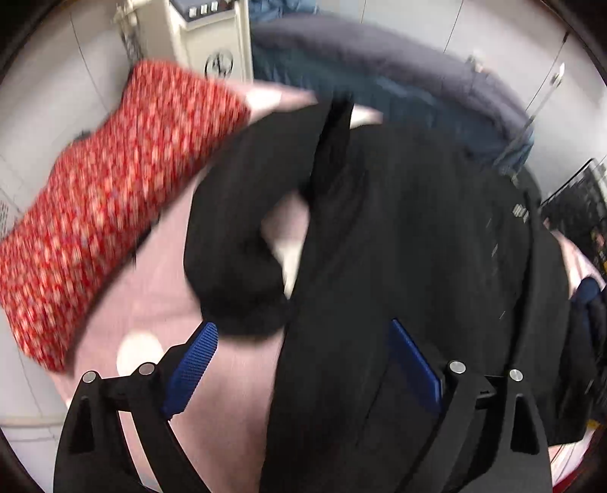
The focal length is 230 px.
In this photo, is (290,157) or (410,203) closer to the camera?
(290,157)

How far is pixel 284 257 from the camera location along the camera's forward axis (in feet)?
0.88

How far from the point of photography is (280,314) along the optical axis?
0.24 m

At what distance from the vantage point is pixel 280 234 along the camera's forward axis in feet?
0.92

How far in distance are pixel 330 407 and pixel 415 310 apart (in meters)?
0.15

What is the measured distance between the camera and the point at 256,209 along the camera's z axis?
21.3 centimetres

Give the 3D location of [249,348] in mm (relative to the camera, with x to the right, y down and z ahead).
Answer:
(-62, 106, 244)

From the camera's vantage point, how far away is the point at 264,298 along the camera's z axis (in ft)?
0.77

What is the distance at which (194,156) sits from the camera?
0.973 feet

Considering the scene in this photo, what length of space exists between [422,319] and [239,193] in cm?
24.3

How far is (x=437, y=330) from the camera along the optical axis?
23.4 cm

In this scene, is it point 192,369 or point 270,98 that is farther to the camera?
point 270,98

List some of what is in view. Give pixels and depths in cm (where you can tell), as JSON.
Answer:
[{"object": "grey-covered couch", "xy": [379, 65], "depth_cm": 66.3}, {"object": "cream machine", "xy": [213, 42]}, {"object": "pink spotted bed cover", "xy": [159, 288], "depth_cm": 26.9}]

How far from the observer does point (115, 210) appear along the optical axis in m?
0.22

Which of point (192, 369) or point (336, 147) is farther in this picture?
point (336, 147)

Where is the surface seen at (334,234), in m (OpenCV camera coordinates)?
(0.037, -0.024, 0.279)

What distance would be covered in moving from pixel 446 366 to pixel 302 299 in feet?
0.63

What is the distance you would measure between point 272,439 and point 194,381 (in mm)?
184
